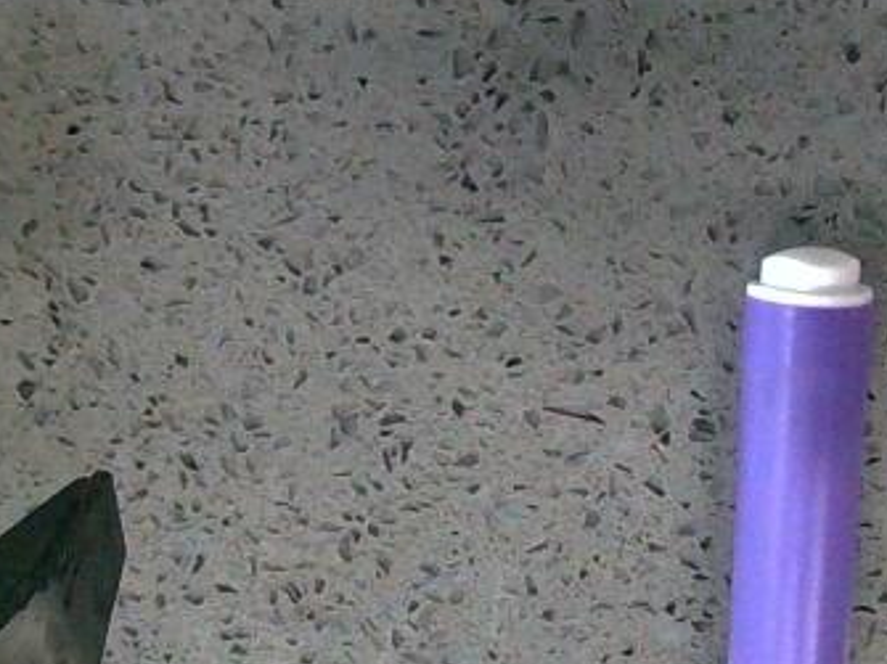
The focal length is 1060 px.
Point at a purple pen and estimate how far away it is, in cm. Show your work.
Position in the image: (811, 302)
Opposite edges: (735, 579), (851, 587)
Size in the image = sqrt((851 - 735)^2 + (587 - 579)^2) = 116 px
True size ≈ 1.4 cm
Depth = focal length * true size / size in the image = 1060 * 1.4 / 116 = 12.8 cm
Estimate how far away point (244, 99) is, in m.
0.142
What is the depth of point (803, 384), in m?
0.130
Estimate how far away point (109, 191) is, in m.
0.145
